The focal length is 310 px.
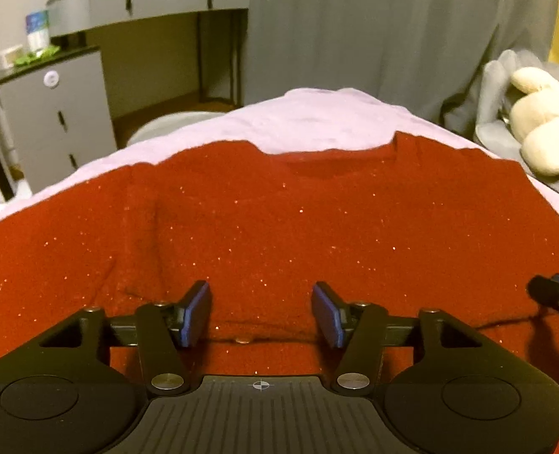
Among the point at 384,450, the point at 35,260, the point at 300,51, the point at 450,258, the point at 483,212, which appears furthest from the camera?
the point at 300,51

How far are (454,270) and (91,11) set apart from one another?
1.196 m

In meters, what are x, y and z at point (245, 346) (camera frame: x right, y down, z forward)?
(-0.017, 0.061, 0.155)

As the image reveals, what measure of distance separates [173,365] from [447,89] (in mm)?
1146

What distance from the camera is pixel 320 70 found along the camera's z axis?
1198mm

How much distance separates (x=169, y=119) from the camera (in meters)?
1.495

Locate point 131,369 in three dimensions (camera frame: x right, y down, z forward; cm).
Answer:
(-6.9, 6.9, 12.8)

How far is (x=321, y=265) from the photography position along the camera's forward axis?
0.200m

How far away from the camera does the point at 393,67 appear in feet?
3.257

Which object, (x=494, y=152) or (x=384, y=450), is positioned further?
(x=494, y=152)

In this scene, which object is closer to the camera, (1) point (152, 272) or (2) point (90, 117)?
(1) point (152, 272)

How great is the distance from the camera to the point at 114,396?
52 millimetres

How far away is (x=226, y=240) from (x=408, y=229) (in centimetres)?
13.5

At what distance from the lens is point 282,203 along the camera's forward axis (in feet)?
0.790

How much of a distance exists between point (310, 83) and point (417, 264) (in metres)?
1.232

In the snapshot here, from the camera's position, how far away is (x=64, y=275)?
169 millimetres

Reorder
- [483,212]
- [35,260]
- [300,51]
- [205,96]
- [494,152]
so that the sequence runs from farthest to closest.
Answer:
[205,96]
[300,51]
[494,152]
[483,212]
[35,260]

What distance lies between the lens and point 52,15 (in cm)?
76.3

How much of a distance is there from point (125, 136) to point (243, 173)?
4.555 ft

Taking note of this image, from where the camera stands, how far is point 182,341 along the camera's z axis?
9.3cm

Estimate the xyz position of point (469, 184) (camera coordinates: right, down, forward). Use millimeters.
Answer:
(191, -41, 277)

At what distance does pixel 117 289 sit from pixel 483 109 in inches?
38.36
